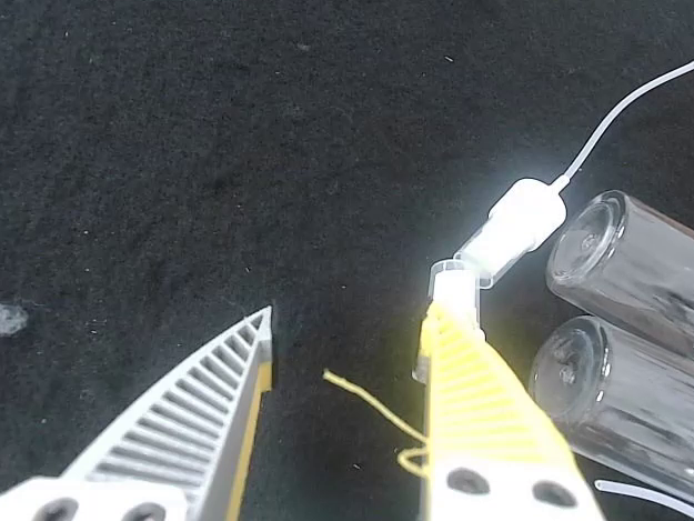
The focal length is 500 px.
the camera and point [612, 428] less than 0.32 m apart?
Yes.
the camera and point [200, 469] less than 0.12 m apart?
Yes.
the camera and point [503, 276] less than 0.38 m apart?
Yes.
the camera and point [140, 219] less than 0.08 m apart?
No.
